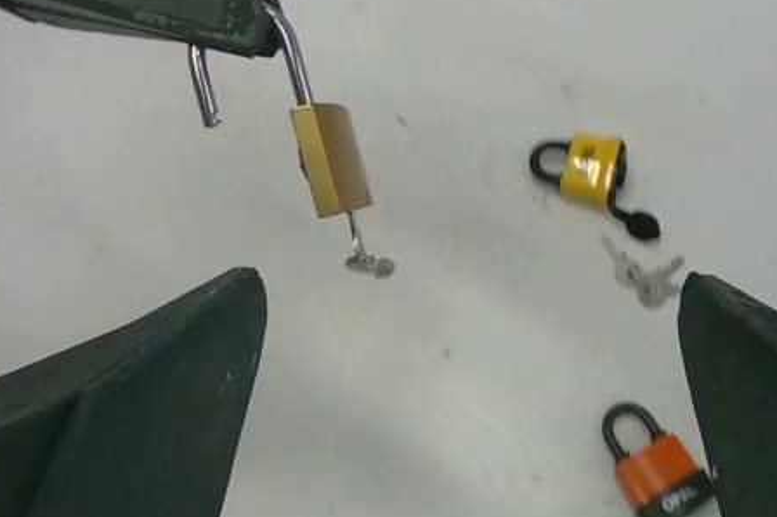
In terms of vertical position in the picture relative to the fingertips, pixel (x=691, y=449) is further down.
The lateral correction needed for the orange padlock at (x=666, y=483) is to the right.
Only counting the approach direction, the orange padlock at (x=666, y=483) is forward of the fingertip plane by 2.5 in.
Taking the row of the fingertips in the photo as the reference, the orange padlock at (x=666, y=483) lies below it.
